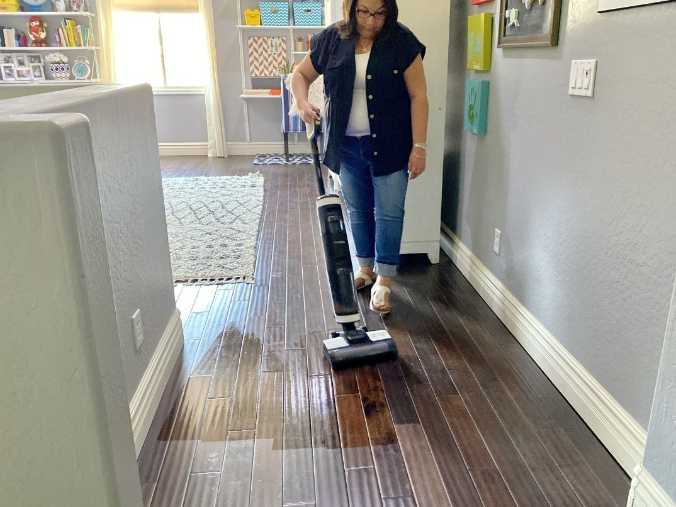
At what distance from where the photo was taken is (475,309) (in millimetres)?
2581

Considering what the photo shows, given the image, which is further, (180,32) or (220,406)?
(180,32)

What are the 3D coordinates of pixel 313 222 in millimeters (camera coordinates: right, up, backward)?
(-173, 224, -4004)

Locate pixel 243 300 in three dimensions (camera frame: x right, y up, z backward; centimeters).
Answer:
(-46, -23, -273)

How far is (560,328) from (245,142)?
18.1 ft

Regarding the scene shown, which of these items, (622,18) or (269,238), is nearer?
(622,18)

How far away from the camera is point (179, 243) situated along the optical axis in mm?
3523

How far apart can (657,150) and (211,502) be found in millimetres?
1474

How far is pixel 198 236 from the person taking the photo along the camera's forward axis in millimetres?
3665

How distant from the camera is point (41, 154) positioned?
892 mm

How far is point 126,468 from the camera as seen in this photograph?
45.9 inches

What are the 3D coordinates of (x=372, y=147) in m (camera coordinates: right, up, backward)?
(0.15, 0.45, -2.35)

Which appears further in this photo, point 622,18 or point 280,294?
point 280,294

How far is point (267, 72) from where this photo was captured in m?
6.53

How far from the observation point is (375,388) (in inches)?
77.9

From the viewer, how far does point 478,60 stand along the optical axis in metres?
2.62

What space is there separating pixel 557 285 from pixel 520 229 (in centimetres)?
38

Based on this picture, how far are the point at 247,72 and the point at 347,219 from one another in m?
3.82

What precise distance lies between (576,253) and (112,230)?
1.44m

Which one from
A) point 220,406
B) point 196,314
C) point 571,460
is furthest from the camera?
point 196,314

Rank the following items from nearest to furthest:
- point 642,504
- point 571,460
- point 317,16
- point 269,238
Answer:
1. point 642,504
2. point 571,460
3. point 269,238
4. point 317,16

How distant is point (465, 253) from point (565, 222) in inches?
42.8

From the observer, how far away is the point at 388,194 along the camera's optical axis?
2457 mm
